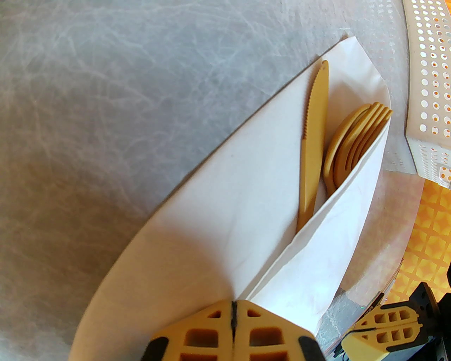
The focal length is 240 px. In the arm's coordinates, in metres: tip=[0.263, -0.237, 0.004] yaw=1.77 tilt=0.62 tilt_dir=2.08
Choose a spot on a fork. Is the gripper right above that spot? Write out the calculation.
Fork: pixel (366, 138)
Where the gripper would land: (213, 296)
Error right in the picture ≈ 0.071 m
Error up in the picture ≈ 0.066 m
Picture right, in the arm's axes = (cos(yaw), sin(yaw)) = (cos(1.77), sin(1.77)) = (-0.198, 0.980)
Picture up, in the arm's axes = (-sin(yaw), cos(yaw)) = (-0.980, -0.198)
Move = error right × picture right + error up × picture up = 0.071 × (-0.198, 0.980) + 0.066 × (-0.980, -0.198) = (-0.079, 0.057) m
Goal = tip + move = (0.263, -0.237) + (-0.079, 0.057) = (0.184, -0.180) m
Distance to move = √((-0.079)² + 0.057²) = 0.097 m
Lined up (within 0.02 m)? 0.097 ≥ 0.02, so no
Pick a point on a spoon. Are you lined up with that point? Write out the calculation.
Spoon: pixel (335, 141)
Where the gripper would land: (213, 296)
Error right in the picture ≈ 0.054 m
Error up in the picture ≈ 0.064 m
Picture right, in the arm's axes = (cos(yaw), sin(yaw)) = (cos(1.77), sin(1.77)) = (-0.198, 0.980)
Picture up, in the arm's axes = (-sin(yaw), cos(yaw)) = (-0.980, -0.198)
Move = error right × picture right + error up × picture up = 0.054 × (-0.198, 0.980) + 0.064 × (-0.980, -0.198) = (-0.073, 0.040) m
Goal = tip + move = (0.263, -0.237) + (-0.073, 0.040) = (0.190, -0.197) m
Distance to move = √((-0.073)² + 0.040²) = 0.083 m
Lined up (within 0.02 m)? 0.083 ≥ 0.02, so no
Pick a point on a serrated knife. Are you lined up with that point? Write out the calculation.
Serrated knife: pixel (314, 141)
Where the gripper would land: (213, 296)
Error right in the picture ≈ 0.041 m
Error up in the picture ≈ 0.063 m
Picture right, in the arm's axes = (cos(yaw), sin(yaw)) = (cos(1.77), sin(1.77)) = (-0.198, 0.980)
Picture up, in the arm's axes = (-sin(yaw), cos(yaw)) = (-0.980, -0.198)
Move = error right × picture right + error up × picture up = 0.041 × (-0.198, 0.980) + 0.063 × (-0.980, -0.198) = (-0.070, 0.028) m
Goal = tip + move = (0.263, -0.237) + (-0.070, 0.028) = (0.193, -0.209) m
Distance to move = √((-0.070)² + 0.028²) = 0.075 m
Lined up (within 0.02 m)? 0.075 ≥ 0.02, so no
